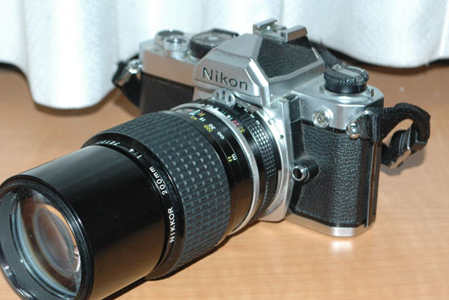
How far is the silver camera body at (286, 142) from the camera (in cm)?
57.5
